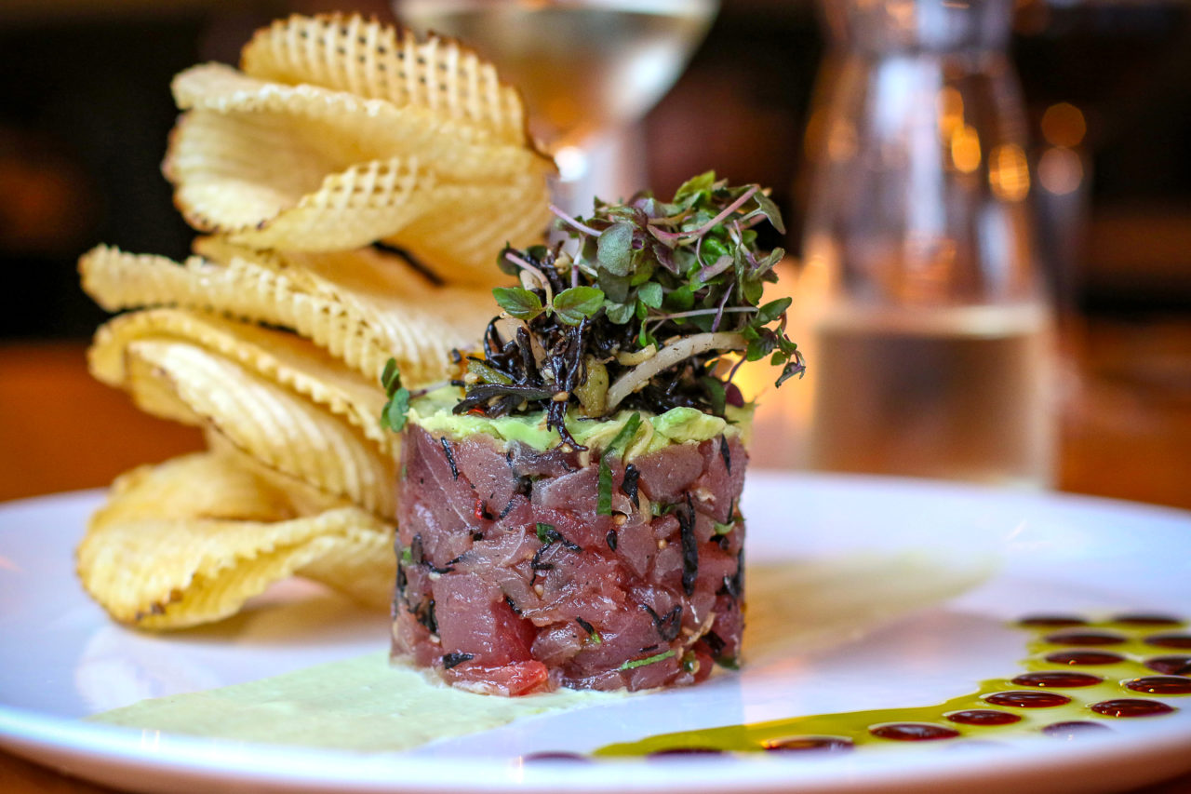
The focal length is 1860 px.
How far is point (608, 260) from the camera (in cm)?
35.5
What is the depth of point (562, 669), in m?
0.361
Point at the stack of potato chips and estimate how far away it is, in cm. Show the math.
Location: (301, 306)
Edges: (168, 626), (411, 34)
Apparent size = √((411 − 168)² + (626 − 34)²) = 640 px
Real size ≈ 13.9 cm
Distance = focal length × real size ÷ apparent size = 1860 × 13.9 ÷ 640 = 40.4 cm
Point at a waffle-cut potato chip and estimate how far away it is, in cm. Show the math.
Location: (307, 300)
Edges: (79, 263), (483, 331)
Apparent size = √((483 − 79)² + (331 − 263)²) = 410 px
Real size ≈ 8.8 cm
Distance = focal length × real size ÷ apparent size = 1860 × 8.8 ÷ 410 = 39.9 cm
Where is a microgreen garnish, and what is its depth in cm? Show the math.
Location: (636, 310)
Edges: (455, 408), (782, 250)
Apparent size = √((782 − 455)² + (408 − 250)²) = 363 px
Real size ≈ 7.0 cm
Distance = focal length × real size ÷ apparent size = 1860 × 7.0 ÷ 363 = 35.9 cm
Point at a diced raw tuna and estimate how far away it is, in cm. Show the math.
Location: (567, 565)
Edges: (400, 563), (739, 568)
Apparent size = √((739 − 400)² + (568 − 563)²) = 339 px
Real size ≈ 6.6 cm
Distance = focal length × real size ÷ apparent size = 1860 × 6.6 ÷ 339 = 36.2 cm
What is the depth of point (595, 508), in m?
0.356
